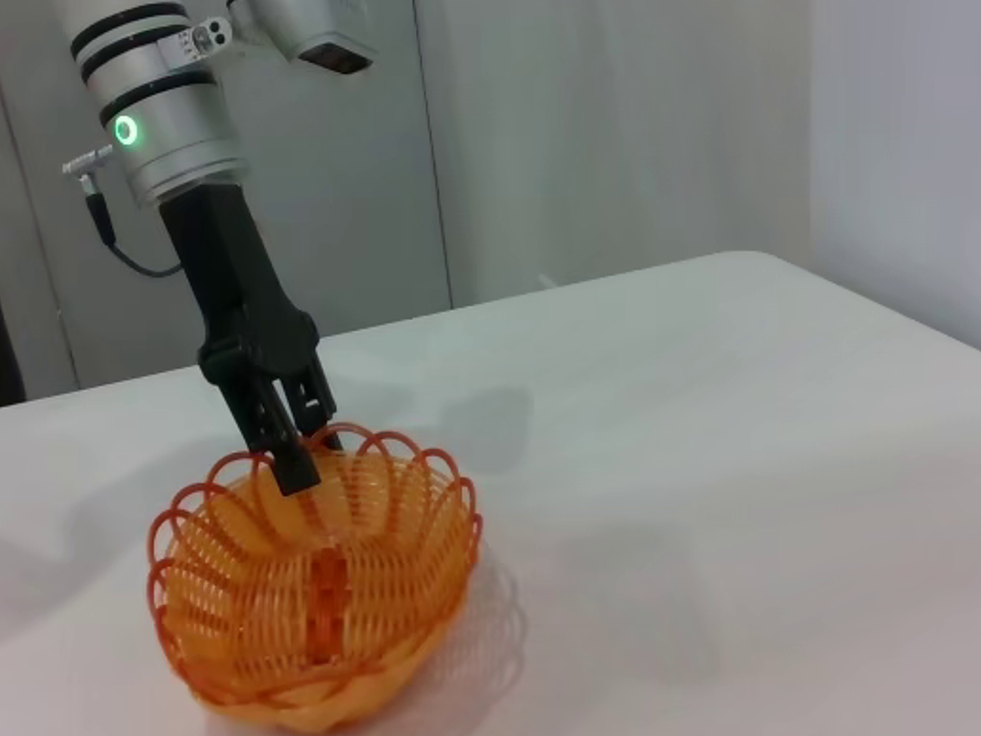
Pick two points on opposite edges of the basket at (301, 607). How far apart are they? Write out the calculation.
Physical size ≈ 13.6 cm
Opposite edges: (156, 629), (480, 533)
Size in pixels = √((480 - 156)² + (629 - 533)²) = 338 px
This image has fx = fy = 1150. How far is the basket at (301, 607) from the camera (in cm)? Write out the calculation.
Depth = focal length · physical size / size in pixels = 1150 · 13.6 / 338 = 46.3 cm
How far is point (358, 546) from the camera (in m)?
0.535
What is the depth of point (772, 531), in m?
0.557
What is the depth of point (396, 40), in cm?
196.4
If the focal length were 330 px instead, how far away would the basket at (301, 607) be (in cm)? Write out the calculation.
Depth = focal length · physical size / size in pixels = 330 · 13.6 / 338 = 13.3 cm
